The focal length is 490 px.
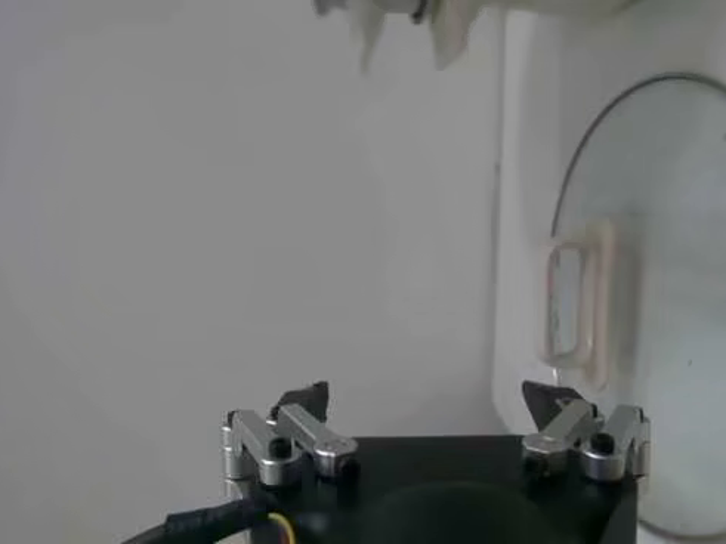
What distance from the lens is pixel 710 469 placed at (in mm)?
252

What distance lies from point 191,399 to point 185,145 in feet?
1.13

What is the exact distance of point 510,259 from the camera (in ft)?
1.96

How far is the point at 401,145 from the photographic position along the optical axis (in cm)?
63.8

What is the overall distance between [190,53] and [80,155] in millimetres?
188

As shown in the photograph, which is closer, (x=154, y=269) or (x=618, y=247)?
(x=618, y=247)

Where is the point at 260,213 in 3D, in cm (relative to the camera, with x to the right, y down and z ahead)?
(-13.2, -7.6, 65.0)

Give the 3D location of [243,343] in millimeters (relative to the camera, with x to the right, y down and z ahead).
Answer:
(-163, 99, 681)

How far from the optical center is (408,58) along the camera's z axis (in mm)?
621

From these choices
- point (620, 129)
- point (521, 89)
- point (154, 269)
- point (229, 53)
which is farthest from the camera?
point (154, 269)

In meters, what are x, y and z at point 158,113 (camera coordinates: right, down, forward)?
(-0.253, -0.198, 0.626)

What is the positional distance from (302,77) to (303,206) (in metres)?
0.16

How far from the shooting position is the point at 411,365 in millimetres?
691

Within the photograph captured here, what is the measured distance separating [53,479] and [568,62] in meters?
0.84

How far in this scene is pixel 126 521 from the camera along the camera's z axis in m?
0.73

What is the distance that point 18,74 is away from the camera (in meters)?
0.62

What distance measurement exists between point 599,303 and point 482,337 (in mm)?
380

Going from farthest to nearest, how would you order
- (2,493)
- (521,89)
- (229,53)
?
(2,493) > (229,53) > (521,89)

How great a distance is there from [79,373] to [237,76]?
44.9 cm

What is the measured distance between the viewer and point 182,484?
71.9 centimetres

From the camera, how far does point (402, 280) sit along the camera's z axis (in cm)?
66.9

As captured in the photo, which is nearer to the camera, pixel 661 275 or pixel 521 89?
pixel 661 275
